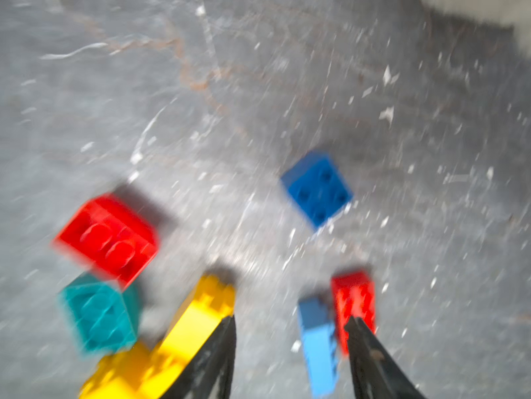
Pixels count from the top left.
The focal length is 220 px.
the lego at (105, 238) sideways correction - Left by 11.9 cm
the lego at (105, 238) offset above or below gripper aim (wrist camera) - Up by 0.6 cm
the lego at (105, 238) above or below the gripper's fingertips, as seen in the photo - Above
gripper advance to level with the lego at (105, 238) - 5.1 cm
